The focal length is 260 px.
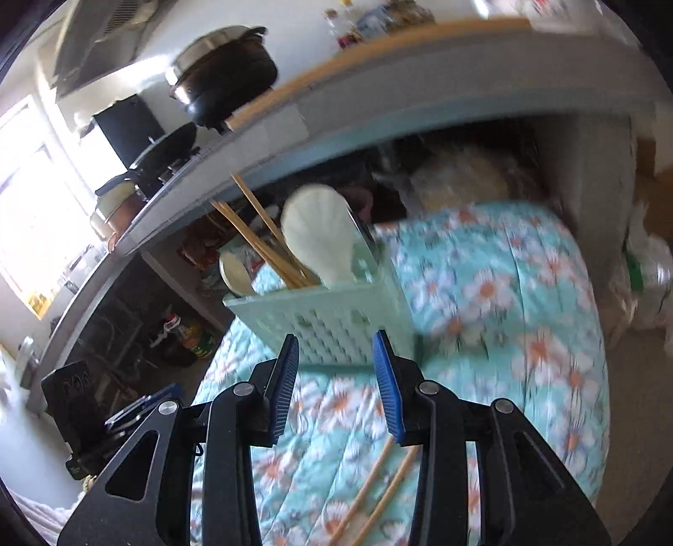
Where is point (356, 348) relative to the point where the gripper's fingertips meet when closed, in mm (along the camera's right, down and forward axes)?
(23, 37, 133)

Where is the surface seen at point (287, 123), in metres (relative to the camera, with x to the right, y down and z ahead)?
(-0.062, -0.205, 0.297)

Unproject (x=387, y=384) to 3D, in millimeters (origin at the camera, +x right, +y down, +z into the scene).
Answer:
(20, 39, 88)

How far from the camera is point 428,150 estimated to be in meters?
0.504

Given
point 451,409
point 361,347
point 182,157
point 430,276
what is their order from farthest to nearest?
1. point 182,157
2. point 430,276
3. point 361,347
4. point 451,409

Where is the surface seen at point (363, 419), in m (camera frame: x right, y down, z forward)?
(0.032, 0.153, 0.247)

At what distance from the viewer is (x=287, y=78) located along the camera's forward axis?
69.5cm

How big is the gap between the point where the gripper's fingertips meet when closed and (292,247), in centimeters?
12.6

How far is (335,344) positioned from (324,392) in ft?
0.251

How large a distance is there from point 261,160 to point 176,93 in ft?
1.371

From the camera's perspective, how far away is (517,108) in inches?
8.18

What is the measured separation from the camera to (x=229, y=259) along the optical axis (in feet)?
1.001

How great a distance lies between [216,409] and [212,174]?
1.459 feet

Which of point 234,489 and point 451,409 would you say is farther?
point 451,409

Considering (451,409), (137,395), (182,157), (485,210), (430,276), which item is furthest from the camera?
(137,395)

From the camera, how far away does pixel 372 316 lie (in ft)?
0.706

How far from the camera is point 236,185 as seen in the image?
0.416 m

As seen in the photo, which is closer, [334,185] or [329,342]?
[329,342]

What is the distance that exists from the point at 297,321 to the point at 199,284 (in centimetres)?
101.6

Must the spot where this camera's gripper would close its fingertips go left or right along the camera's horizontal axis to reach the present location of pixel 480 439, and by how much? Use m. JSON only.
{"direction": "right", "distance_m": 0.045}

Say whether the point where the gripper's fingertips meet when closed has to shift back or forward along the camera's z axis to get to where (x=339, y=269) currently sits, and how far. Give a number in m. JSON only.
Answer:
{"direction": "forward", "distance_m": 0.115}

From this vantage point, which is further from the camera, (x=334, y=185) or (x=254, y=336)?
(x=334, y=185)

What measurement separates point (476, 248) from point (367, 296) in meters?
0.226

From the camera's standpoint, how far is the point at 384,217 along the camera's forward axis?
2.135 feet

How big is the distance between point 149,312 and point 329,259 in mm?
1543

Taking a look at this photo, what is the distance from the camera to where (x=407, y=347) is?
245 mm

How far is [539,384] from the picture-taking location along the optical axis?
0.168 m
